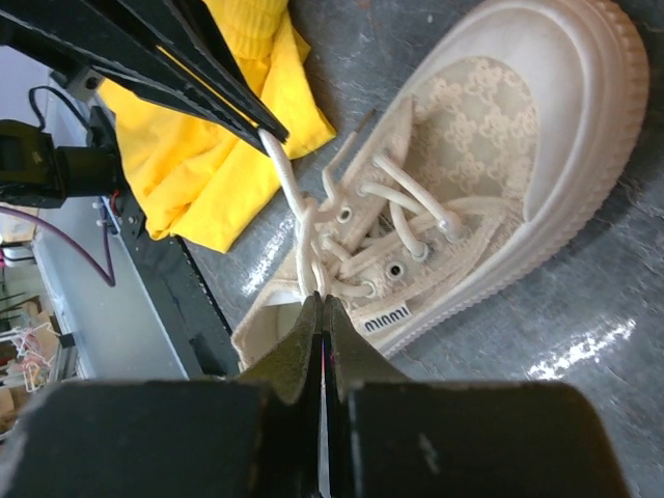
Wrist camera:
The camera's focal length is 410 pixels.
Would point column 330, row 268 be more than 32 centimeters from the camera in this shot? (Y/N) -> N.
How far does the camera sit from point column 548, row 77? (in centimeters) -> 13.8 centimeters.
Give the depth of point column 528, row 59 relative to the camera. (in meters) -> 0.140 meters.
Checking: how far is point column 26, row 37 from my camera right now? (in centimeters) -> 15.8 centimeters.
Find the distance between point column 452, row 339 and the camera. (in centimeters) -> 23.6 centimeters.
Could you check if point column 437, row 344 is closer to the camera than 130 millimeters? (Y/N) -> N.
